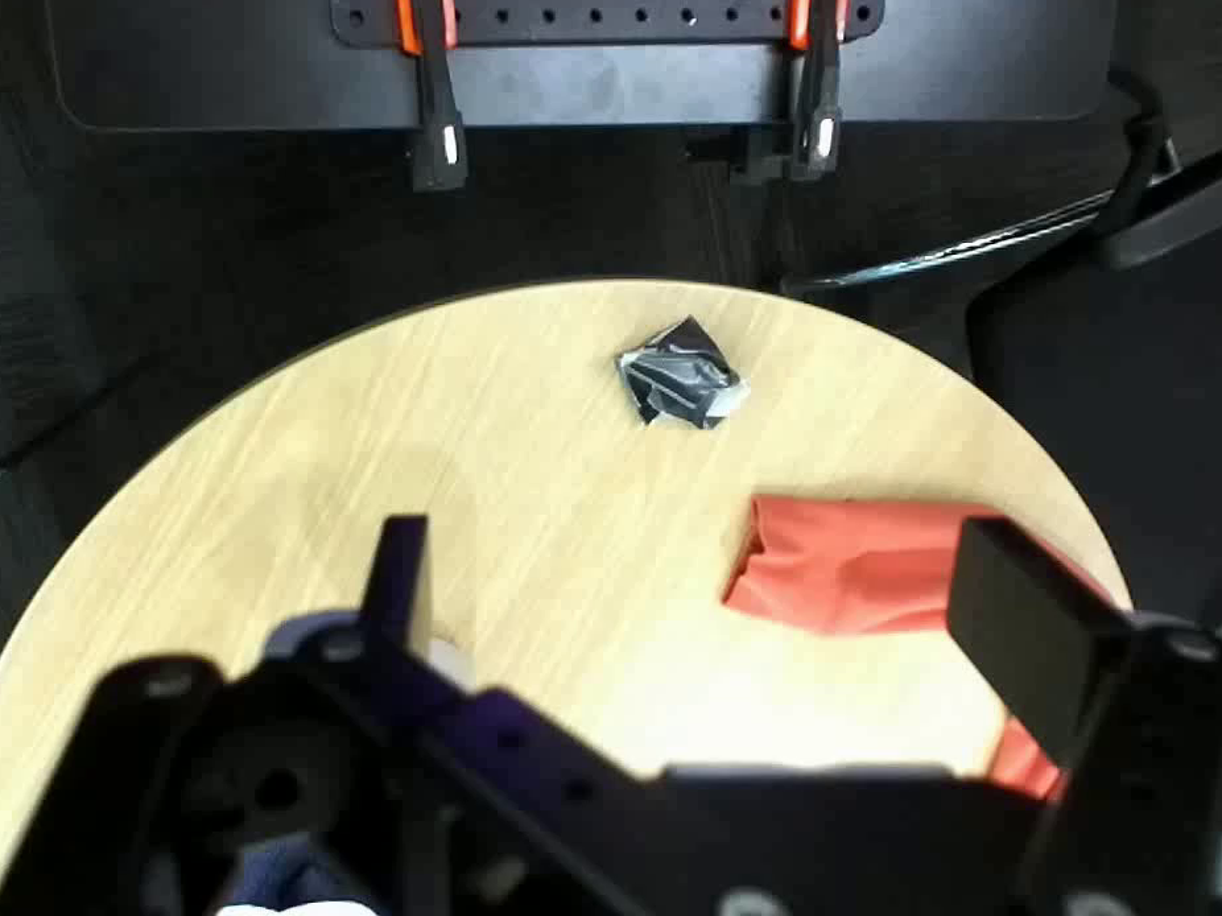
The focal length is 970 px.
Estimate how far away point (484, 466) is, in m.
0.63
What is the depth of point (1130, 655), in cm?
11.5
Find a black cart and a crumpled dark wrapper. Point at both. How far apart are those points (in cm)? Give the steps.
Black cart: pixel (221, 65), depth ≈ 54.3 cm
Crumpled dark wrapper: pixel (682, 379), depth ≈ 61.4 cm
Offset across the image ≈ 32.2 cm
Depth offset = 61.4 − 54.3 = 7.1 cm
Distance = √(offset across the image² + depth offset²) = √(32.2² + 7.1²) = 33.0 cm
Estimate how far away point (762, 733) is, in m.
0.73
